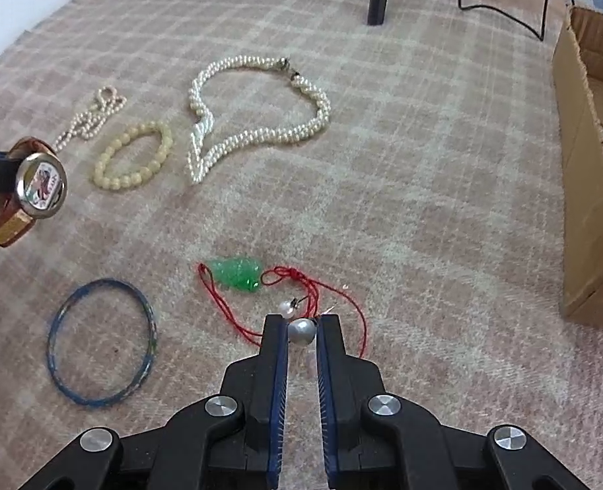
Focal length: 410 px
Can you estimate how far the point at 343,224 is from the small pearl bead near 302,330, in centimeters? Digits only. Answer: 8.6
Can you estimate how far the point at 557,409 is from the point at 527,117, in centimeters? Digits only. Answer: 19.9
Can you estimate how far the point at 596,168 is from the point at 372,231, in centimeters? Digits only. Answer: 11.8
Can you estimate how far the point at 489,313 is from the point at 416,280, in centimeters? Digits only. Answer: 3.9
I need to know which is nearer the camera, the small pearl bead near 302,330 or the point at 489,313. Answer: small pearl bead near 302,330
